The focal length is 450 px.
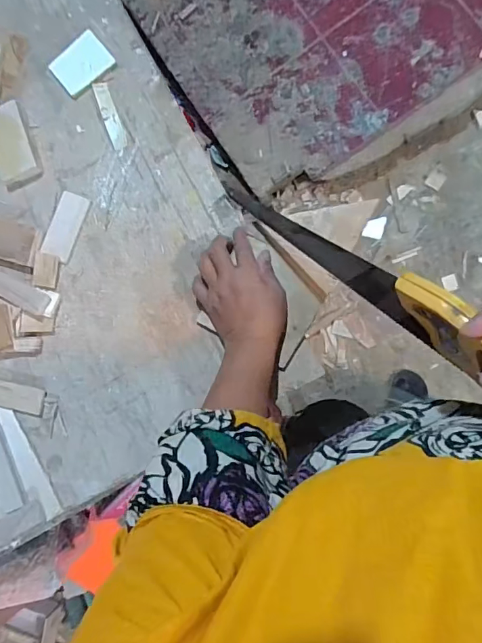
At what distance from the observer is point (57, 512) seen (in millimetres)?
564

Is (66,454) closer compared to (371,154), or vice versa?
(66,454)

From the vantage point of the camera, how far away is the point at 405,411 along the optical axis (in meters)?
0.428

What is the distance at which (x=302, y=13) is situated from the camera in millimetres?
1137

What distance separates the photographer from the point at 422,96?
1069 millimetres

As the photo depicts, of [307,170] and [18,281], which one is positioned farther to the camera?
[307,170]

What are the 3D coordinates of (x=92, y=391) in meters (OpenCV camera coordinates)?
(-0.186, 0.088, 0.566)

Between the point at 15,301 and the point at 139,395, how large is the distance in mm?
200

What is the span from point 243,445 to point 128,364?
243 mm

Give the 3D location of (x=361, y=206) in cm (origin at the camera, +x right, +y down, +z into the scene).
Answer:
(13.7, -13.1, 51.8)

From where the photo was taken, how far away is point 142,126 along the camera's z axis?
1.907ft

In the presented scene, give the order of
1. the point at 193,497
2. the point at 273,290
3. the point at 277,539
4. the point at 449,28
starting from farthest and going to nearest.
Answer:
the point at 449,28, the point at 273,290, the point at 193,497, the point at 277,539

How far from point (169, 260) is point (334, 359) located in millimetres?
750

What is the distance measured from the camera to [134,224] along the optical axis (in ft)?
1.882

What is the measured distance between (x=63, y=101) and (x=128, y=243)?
0.705 ft

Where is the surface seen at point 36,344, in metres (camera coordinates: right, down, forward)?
(-0.262, 0.030, 0.581)

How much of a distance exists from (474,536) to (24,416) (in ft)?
1.774

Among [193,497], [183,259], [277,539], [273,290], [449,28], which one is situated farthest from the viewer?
[449,28]

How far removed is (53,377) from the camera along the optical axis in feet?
1.898

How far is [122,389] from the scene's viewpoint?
56.3cm

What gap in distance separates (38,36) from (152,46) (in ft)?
2.307

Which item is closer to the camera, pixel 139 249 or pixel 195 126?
pixel 139 249

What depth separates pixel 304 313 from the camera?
0.525 m
